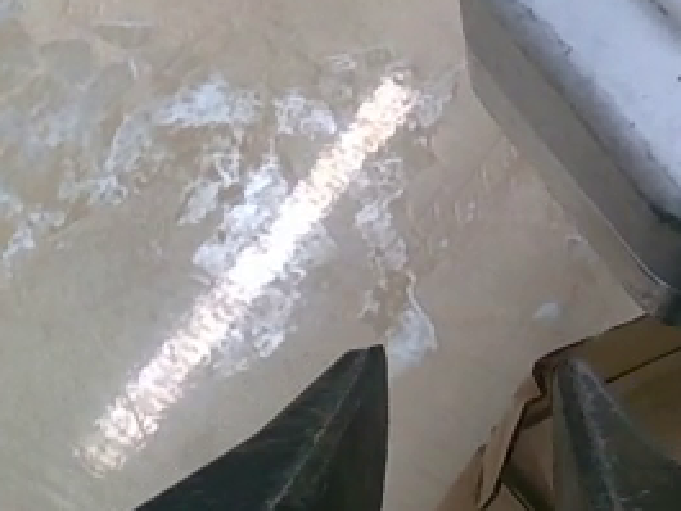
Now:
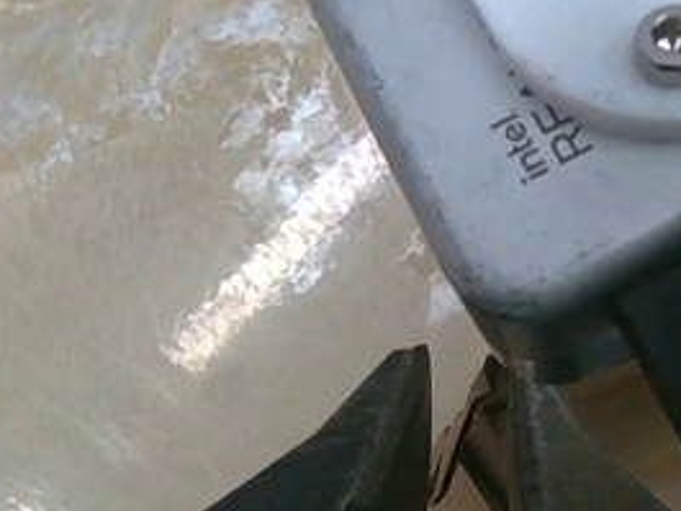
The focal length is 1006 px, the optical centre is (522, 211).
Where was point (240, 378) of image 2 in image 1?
[212, 443]
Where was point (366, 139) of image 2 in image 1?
[316, 208]
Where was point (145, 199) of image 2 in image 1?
[108, 278]
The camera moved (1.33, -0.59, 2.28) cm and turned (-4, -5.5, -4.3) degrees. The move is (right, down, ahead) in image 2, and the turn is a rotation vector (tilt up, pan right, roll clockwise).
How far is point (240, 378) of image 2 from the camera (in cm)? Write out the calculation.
Same point in image 1: (212, 443)
Lens distortion: small
With the camera's turn undone = (212, 443) rotated by (4, 5.5, 4.3) degrees = (305, 346)
Shift in x = 305 - 240 = 65 px
Pixels from centre = 305 - 522 = -217 px
Depth = (focal length · move right - pixels from centre · move ahead) / shift = (1006 · 1.33 - (-217) · 2.28) / 65 = (1337.98 - (-494.76)) / 65 = 1832.74 / 65 = 28.2 cm
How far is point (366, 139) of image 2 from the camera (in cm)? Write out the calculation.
Same point in image 1: (316, 208)
Lens distortion: small
With the camera's turn undone = (316, 208) rotated by (4, 5.5, 4.3) degrees = (418, 127)
Shift in x = 418 - 366 = 52 px
Pixels from centre = 418 - 522 = -104 px
Depth = (focal length · move right - pixels from centre · move ahead) / shift = (1006 · 1.33 - (-104) · 2.28) / 52 = (1337.98 - (-237.12)) / 52 = 1575.1 / 52 = 30.3 cm
